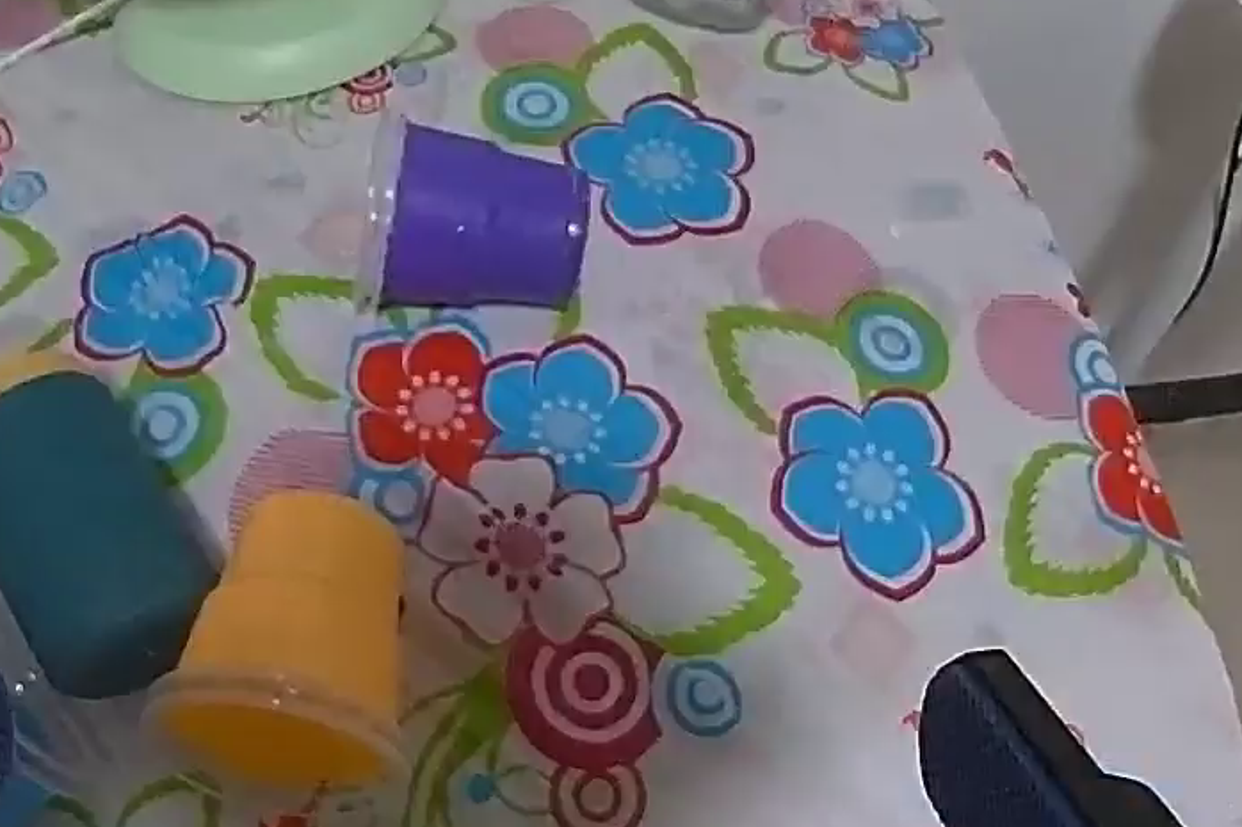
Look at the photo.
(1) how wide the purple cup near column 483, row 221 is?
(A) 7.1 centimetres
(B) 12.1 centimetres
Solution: A
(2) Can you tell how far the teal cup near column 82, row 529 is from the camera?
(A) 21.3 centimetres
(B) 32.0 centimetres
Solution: B
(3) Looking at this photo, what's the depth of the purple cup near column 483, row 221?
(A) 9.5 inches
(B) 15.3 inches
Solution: B
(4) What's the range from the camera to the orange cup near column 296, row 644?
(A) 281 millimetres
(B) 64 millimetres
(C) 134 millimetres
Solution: A
